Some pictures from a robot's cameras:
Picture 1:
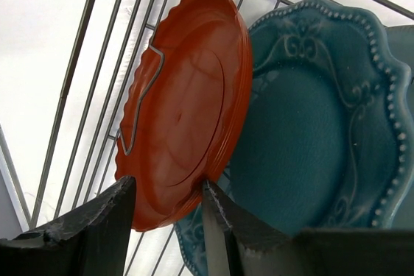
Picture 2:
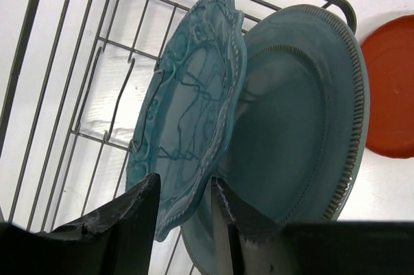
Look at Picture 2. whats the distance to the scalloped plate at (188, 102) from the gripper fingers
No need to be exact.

0.11 meters

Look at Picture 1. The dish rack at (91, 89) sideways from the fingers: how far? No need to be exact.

0.08 meters to the left

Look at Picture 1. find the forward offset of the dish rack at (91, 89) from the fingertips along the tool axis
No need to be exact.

0.15 meters

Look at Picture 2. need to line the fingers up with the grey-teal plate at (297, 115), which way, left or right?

Right

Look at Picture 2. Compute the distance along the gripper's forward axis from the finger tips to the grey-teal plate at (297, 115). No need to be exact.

0.05 meters

